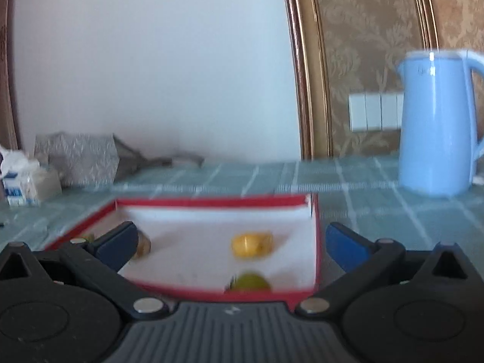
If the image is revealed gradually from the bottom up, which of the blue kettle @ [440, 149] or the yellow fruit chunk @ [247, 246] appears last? The blue kettle.
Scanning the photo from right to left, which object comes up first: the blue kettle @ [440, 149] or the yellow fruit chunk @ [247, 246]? The blue kettle.
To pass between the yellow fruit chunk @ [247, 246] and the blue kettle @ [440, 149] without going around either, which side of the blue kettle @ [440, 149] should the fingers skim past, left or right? Left.
